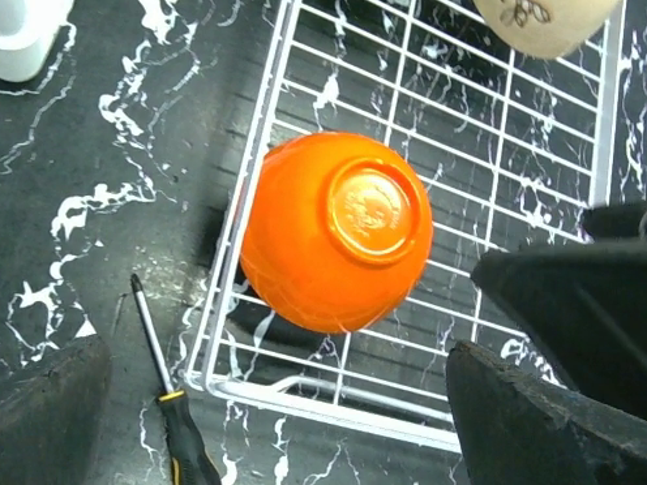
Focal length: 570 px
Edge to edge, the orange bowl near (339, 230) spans 10 centimeters.
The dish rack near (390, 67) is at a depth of 41 centimeters.
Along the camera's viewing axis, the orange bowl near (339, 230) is 27 centimeters out.
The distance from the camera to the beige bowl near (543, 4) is 36 centimeters.
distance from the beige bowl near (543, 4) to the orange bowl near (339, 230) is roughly 23 centimeters
